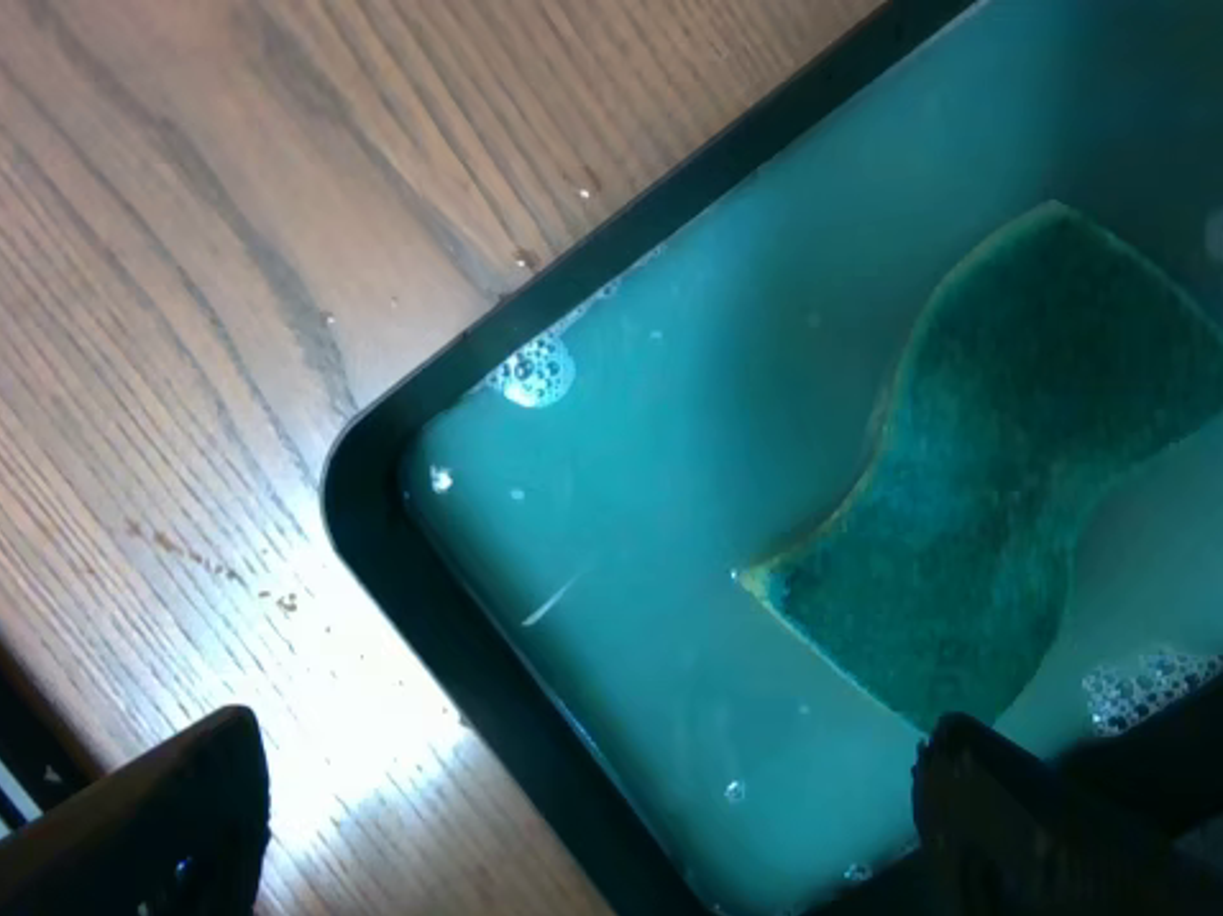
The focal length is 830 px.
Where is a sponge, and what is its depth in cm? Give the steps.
Position in the image: (1024, 474)
Edge pixels: (836, 667), (1155, 270)
Apparent size = sqrt((1155 - 836)^2 + (667 - 270)^2) = 509 px
Physical size ≈ 11.2 cm
Depth = focal length * physical size / apparent size = 830 * 11.2 / 509 = 18.3 cm
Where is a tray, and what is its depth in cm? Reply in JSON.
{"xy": [382, 487], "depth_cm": 21.8}
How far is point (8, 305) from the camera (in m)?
0.243
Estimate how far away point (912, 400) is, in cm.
19.6
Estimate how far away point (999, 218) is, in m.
0.203
